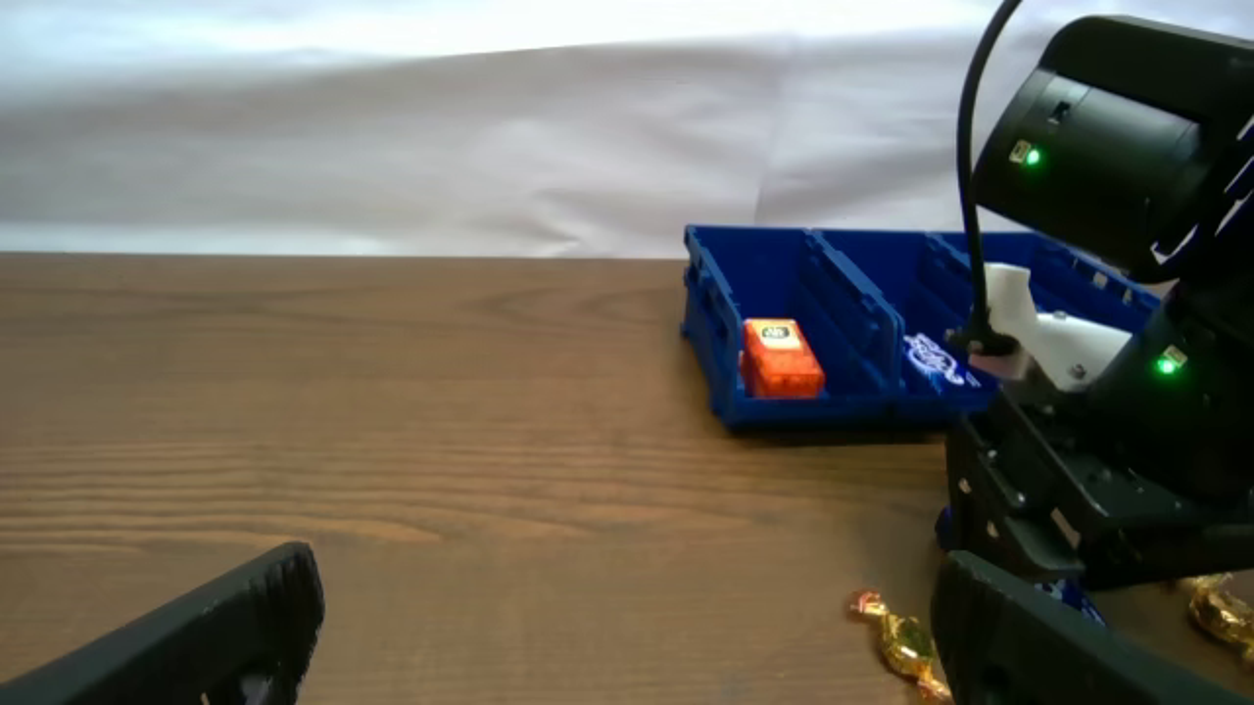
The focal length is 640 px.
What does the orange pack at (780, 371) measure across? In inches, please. 1.8 inches
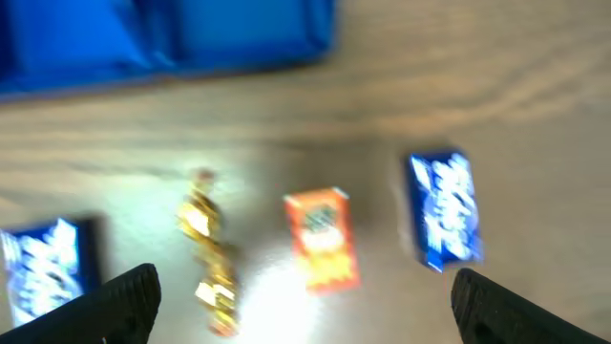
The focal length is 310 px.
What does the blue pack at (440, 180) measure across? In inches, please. 1.7 inches
